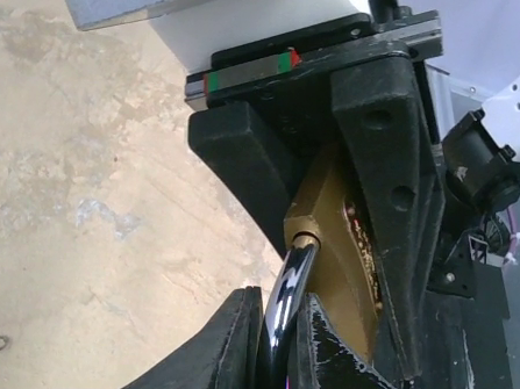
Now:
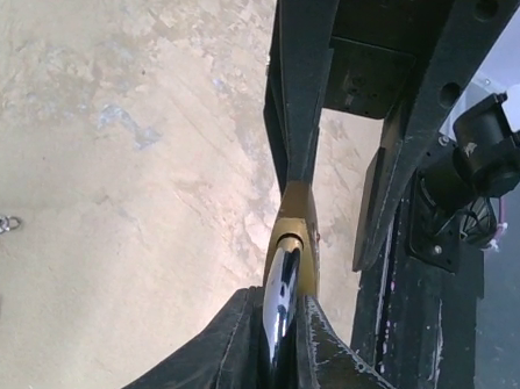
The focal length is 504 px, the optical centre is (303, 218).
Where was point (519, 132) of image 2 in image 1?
[506, 147]
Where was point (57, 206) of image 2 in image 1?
[44, 315]
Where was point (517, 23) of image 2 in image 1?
[488, 27]
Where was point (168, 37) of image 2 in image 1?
[136, 118]
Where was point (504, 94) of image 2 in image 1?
[481, 110]
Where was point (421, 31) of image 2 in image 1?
moved
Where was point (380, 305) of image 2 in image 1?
hidden
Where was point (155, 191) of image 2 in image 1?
[142, 278]
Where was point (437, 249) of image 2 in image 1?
[450, 276]
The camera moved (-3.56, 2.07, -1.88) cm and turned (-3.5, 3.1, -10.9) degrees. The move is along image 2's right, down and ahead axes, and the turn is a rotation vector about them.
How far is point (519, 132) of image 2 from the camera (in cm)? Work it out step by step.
In image 1: (506, 147)
Lens distortion: small
Without the rotation = (506, 147) rotated by (3.5, -3.1, 10.9) degrees = (489, 154)
Parallax in x = 489 - 519 = -30 px
Pixels from centre = 489 - 303 = 186 px
Depth = (focal length * move right - pixels from centre * move ahead) / parallax = (504 * (-3.56) - 186 * (-1.88)) / (-30) = (-1794.24 - (-349.68)) / (-30) = -1444.56 / (-30) = 48.2 cm
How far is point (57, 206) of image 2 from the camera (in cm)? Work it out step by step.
In image 1: (44, 315)
Lens distortion: small
Without the rotation = (44, 315) rotated by (3.5, -3.1, 10.9) degrees = (-1, 232)
Parallax in x = -1 - 57 = -58 px
Pixels from centre = -1 - 303 = -304 px
Depth = (focal length * move right - pixels from centre * move ahead) / parallax = (504 * (-3.56) - (-304) * (-1.88)) / (-58) = (-1794.24 - 571.52) / (-58) = -2365.76 / (-58) = 40.8 cm
